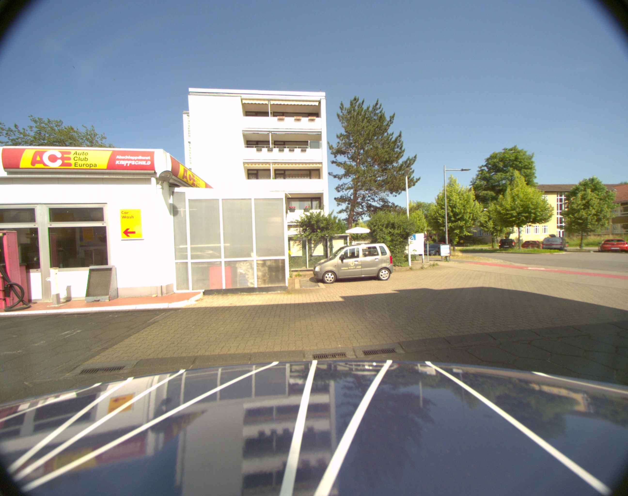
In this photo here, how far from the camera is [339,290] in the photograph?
27.1 ft

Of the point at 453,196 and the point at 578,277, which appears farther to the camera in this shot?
the point at 453,196

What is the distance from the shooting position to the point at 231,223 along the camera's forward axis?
724 centimetres

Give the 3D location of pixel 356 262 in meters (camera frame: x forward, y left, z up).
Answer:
(9.31, -1.76, -0.51)

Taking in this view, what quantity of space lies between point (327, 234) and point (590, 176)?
59.6 meters

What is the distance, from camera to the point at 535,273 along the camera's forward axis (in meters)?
10.4

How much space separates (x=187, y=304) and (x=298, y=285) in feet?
15.2

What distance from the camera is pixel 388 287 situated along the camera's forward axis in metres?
8.36

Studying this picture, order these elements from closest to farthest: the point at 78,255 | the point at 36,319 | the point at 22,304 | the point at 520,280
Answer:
the point at 36,319, the point at 22,304, the point at 520,280, the point at 78,255

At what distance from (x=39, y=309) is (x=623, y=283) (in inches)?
718

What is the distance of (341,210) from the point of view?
18.3 meters

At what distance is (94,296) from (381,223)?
11707mm

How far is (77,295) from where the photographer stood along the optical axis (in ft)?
21.1

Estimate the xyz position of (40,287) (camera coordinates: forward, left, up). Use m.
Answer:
(6.28, 7.83, -1.06)

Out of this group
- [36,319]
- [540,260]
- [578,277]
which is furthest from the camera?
[540,260]

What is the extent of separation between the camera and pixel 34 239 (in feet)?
21.7

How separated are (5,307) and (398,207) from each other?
2297cm

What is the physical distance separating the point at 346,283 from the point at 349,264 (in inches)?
42.8

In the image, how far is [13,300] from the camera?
19.0 feet

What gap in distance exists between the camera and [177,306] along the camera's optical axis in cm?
608

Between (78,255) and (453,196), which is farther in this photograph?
(453,196)

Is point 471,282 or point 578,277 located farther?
point 578,277

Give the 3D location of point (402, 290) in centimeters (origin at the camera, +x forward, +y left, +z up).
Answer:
(782, -308, -140)
